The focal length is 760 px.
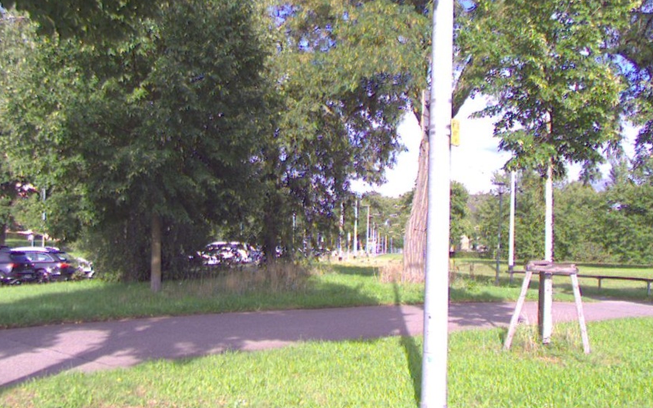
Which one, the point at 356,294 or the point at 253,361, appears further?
the point at 356,294

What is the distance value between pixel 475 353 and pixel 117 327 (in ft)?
17.9

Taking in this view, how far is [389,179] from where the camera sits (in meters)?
32.2

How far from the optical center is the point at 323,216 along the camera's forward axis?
3237 cm

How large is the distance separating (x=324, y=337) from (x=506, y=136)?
13.1 feet

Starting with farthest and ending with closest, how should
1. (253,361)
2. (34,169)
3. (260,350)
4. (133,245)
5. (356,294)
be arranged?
(133,245), (356,294), (34,169), (260,350), (253,361)

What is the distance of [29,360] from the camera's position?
8322 mm

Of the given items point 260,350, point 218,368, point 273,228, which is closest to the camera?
point 218,368

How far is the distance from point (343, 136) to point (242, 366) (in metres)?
18.1

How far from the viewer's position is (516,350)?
10074 mm

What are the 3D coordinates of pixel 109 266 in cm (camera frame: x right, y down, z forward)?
(-637, 176, 2166)

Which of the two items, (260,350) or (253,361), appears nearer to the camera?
(253,361)

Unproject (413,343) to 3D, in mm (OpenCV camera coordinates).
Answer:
(1197, 1902, 10882)

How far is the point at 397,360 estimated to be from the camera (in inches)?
355

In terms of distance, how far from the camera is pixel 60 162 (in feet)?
52.0

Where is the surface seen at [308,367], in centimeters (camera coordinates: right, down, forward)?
(-22, 176, 845)

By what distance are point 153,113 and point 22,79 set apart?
296 cm

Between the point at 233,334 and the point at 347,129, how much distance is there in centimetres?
1497

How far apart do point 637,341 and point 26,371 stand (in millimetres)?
9106

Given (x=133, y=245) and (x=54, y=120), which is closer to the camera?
(x=54, y=120)

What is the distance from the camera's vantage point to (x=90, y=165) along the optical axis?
17.4m

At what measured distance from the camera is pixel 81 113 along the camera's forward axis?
1393cm

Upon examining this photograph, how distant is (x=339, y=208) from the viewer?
2904 cm
